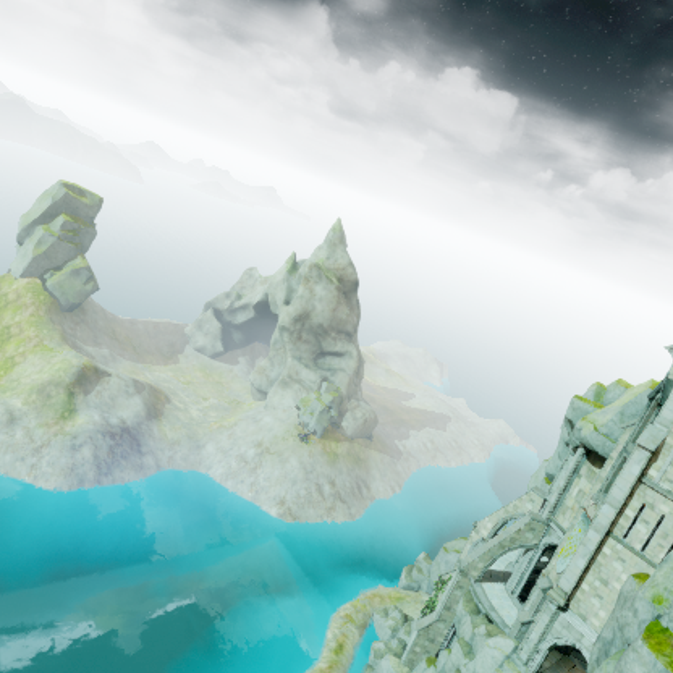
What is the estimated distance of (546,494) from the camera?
40.8m

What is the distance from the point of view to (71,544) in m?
51.6

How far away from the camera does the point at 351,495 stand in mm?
69581

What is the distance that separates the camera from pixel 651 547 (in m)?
26.3

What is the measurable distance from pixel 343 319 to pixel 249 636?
44.9 m

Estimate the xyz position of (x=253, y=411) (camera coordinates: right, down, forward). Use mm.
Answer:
(-12261, 11169, 75542)

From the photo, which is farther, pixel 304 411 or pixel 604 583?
pixel 304 411

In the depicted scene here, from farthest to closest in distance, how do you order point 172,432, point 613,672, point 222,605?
point 172,432, point 222,605, point 613,672

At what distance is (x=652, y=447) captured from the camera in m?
26.0

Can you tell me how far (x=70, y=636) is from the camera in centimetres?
4672

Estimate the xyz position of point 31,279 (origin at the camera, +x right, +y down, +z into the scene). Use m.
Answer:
(-43.28, -7.99, 73.22)

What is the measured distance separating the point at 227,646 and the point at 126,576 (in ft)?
42.4

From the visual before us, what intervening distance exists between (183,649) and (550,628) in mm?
33663

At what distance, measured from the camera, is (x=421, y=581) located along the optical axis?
2233 inches

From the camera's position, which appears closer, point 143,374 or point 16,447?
point 16,447

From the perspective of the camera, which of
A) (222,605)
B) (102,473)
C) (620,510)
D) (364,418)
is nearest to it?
(620,510)

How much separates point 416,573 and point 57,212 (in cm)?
6860

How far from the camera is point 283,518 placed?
2451 inches

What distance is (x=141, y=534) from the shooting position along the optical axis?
55.3 m

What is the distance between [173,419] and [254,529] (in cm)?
1916

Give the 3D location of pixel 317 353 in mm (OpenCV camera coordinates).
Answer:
(-2935, 2784, 79820)

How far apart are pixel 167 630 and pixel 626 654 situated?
49664mm

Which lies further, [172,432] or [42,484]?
[172,432]
